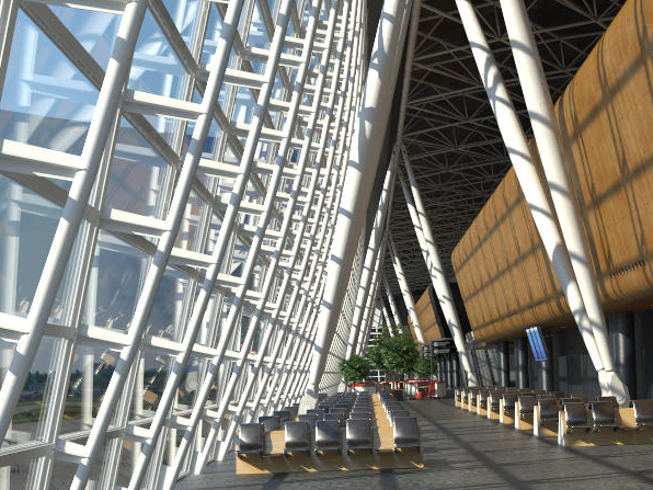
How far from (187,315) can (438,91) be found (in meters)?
40.8

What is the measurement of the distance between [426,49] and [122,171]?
131ft

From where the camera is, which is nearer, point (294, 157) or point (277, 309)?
point (277, 309)

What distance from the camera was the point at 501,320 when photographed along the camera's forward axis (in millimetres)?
41779

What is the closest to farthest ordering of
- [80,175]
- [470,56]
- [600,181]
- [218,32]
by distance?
[80,175]
[218,32]
[600,181]
[470,56]

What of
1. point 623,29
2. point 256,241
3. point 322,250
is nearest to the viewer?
point 256,241

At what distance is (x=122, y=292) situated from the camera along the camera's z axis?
1063 cm

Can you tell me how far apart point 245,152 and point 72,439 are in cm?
418

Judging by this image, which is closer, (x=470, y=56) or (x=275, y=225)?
(x=275, y=225)

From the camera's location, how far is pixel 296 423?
16.7 metres

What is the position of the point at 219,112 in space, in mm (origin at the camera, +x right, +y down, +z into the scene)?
(-1499, -1818, 13856)

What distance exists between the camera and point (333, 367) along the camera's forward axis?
59.7m

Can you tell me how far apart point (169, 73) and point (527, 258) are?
75.6 ft

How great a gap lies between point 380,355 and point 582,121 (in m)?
38.7

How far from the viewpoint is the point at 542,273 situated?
30732mm

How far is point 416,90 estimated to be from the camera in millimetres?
54804

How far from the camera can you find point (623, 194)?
67.9 feet

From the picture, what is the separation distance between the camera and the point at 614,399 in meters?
22.6

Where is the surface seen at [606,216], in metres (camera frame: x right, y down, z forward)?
(6.22, -0.58, 22.35)

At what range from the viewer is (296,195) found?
17268 millimetres

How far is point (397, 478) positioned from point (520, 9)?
12763mm

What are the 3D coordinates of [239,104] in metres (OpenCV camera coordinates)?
(-1.38, -2.17, 15.67)

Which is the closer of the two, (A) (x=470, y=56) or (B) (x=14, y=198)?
(B) (x=14, y=198)
